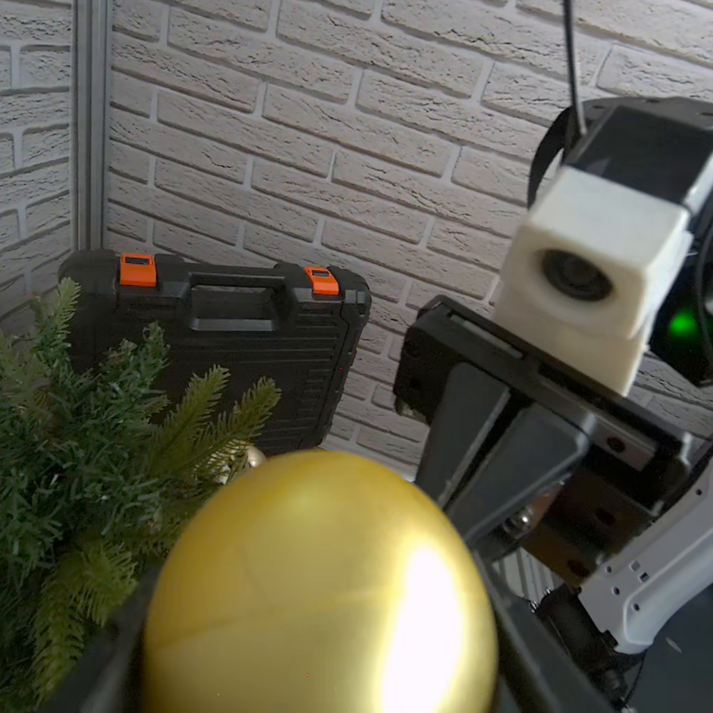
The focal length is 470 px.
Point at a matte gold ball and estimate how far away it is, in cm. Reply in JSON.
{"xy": [322, 604], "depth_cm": 7.3}
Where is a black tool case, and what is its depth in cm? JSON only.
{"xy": [253, 321], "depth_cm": 59.9}
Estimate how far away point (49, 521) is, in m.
0.202
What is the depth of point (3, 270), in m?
0.630
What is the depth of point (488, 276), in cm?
67.7
